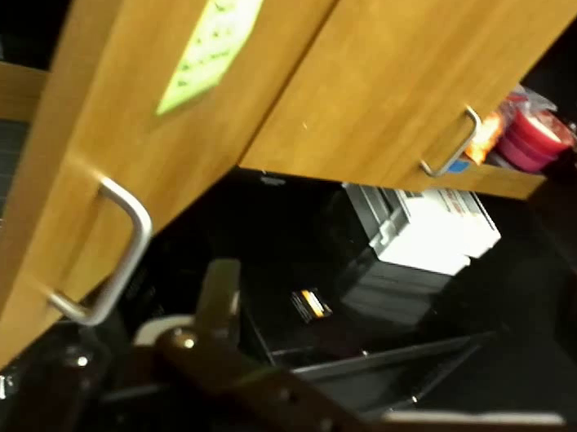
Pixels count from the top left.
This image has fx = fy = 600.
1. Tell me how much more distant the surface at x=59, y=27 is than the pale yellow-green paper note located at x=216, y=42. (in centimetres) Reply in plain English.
My estimate is 21.1 cm.
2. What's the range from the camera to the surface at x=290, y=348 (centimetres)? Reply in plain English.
Maybe 83.5 cm.
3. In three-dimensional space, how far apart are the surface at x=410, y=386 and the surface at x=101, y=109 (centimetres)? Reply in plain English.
I'd say 97.1 cm.
